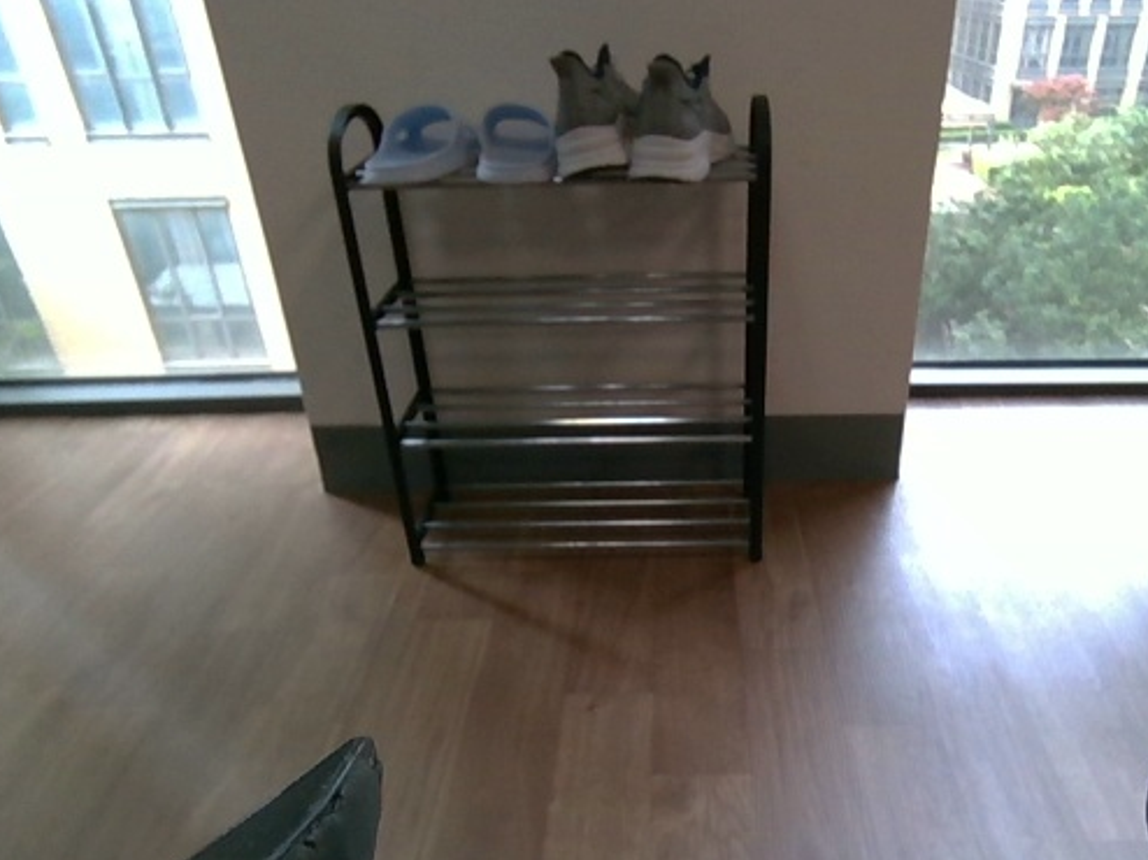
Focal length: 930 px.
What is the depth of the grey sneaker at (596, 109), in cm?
103.6
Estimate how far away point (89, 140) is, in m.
1.489
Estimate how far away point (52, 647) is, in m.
1.064
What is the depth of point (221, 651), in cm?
105.9
